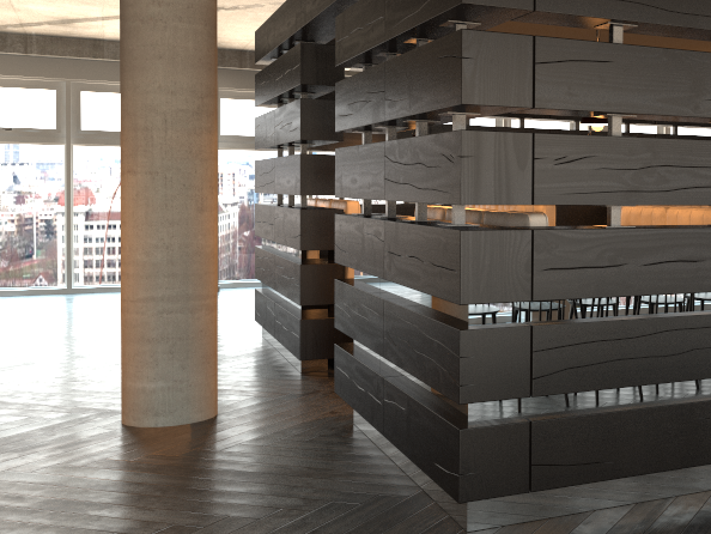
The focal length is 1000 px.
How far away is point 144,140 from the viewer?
246 inches

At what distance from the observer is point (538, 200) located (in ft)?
13.1

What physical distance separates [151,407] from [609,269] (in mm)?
3175

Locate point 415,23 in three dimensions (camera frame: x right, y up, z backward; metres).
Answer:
(0.25, 1.07, -4.50)

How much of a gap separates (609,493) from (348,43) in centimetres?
297

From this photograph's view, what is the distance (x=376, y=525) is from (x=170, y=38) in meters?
3.19

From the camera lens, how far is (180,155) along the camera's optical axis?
20.5ft

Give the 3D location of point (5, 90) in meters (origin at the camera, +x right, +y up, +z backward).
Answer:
(-3.95, 2.15, -14.05)

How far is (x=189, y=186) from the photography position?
6.29m

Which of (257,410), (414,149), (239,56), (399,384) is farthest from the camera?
(239,56)

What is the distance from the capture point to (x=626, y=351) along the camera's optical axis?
162 inches

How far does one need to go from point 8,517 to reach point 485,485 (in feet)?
6.50

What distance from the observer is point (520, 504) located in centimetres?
412

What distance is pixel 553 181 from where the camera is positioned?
3.99 m

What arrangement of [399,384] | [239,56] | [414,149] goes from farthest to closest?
1. [239,56]
2. [399,384]
3. [414,149]

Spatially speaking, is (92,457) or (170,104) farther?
(170,104)

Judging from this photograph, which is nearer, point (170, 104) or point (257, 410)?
point (170, 104)

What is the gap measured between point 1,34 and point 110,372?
6.72 m

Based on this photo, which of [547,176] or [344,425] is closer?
[547,176]

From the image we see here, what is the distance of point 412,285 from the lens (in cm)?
463

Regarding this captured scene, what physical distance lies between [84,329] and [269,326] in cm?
243

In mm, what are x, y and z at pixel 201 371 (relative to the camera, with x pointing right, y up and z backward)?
(-812, -595, -6417)

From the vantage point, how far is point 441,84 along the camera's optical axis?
13.6 feet
